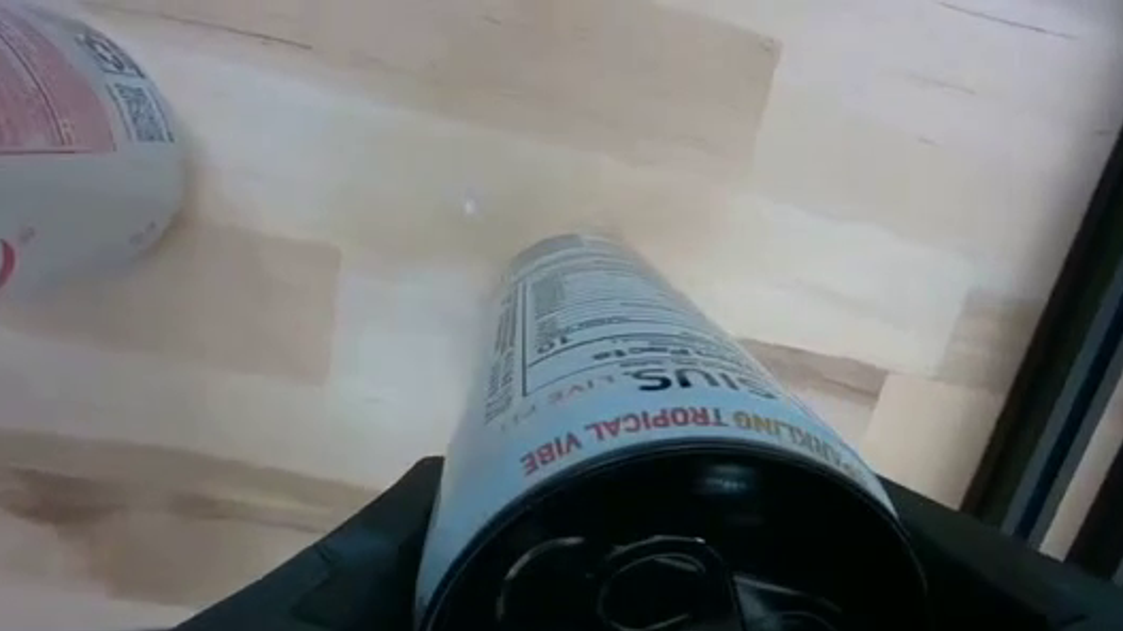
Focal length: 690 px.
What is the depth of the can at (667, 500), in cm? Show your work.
True size: about 4.6 cm
Edges: (437, 500), (887, 500)
Apparent size = 887 - 437 = 450 px
Distance = focal length * true size / apparent size = 690 * 4.6 / 450 = 7.1 cm
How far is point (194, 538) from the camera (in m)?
0.23
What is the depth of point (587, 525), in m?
0.07
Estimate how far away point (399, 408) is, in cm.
22.0
